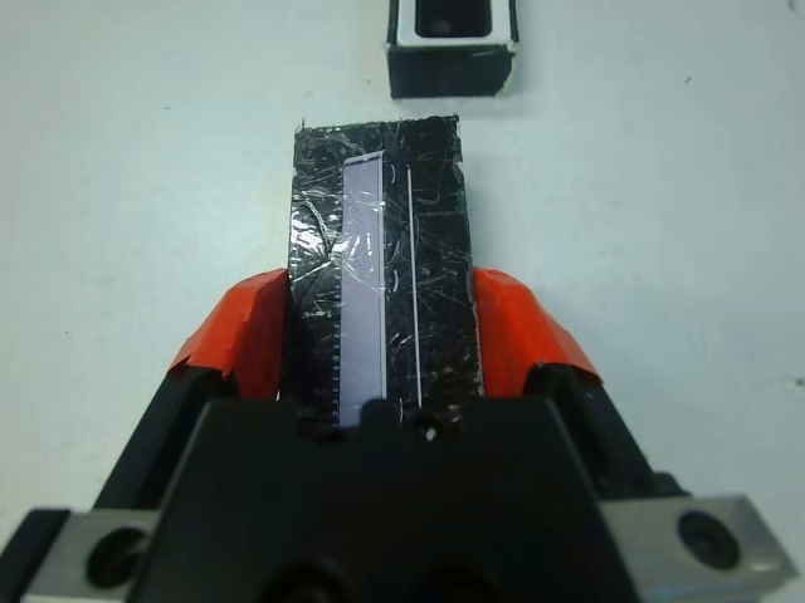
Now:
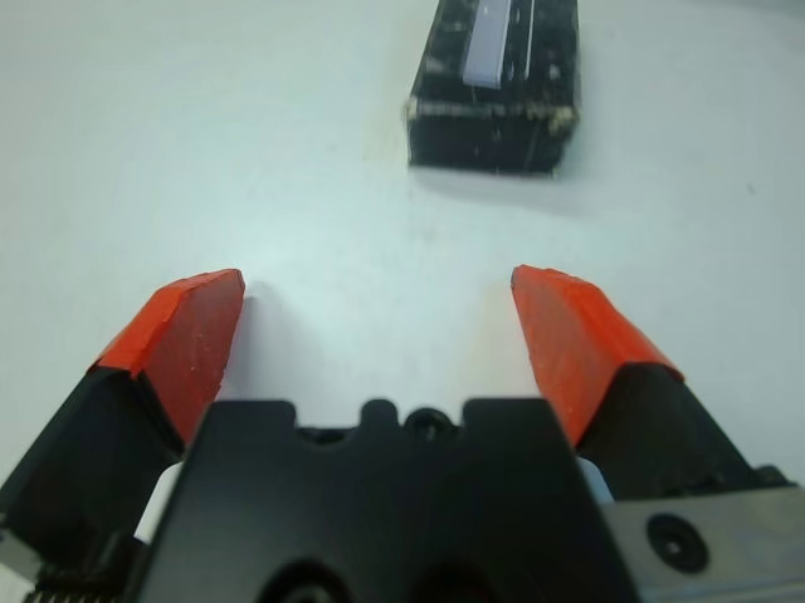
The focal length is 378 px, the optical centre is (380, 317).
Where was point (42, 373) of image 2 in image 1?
[118, 349]
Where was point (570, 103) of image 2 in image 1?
[511, 37]
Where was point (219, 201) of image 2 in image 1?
[216, 181]
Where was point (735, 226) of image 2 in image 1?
[662, 126]
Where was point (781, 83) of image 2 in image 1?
out of view
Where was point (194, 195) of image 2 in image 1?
[193, 179]
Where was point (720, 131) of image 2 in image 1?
[651, 32]
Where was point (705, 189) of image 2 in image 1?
[636, 94]
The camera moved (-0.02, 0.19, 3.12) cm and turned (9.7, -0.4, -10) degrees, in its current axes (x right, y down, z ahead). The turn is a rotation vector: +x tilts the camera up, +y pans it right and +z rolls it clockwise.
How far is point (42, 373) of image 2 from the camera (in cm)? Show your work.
Same point in image 1: (118, 349)
Lens distortion: small
Without the rotation = (118, 349) rotated by (-9.7, 0.4, 10) degrees = (110, 367)
Shift in x = 110 - 42 = 68 px
Pixels from centre = 110 - 380 = -270 px
Depth = (focal length * move right - pixels from centre * move ahead) / shift = (378 * (-0.02) - (-270) * 3.12) / 68 = (-7.56 - (-842.4)) / 68 = 834.84 / 68 = 12.3 cm
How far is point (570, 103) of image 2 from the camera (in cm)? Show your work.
Same point in image 1: (511, 37)
Lens distortion: small
Without the rotation = (511, 37) rotated by (-9.7, 0.4, 10) degrees = (538, 149)
Shift in y = 149 - 103 = 46 px
Pixels from centre = 149 - 317 = -168 px
Depth = (focal length * move down - pixels from centre * move ahead) / shift = (378 * 0.19 - (-168) * 3.12) / 46 = (71.82 - (-524.16)) / 46 = 595.98 / 46 = 13.0 cm
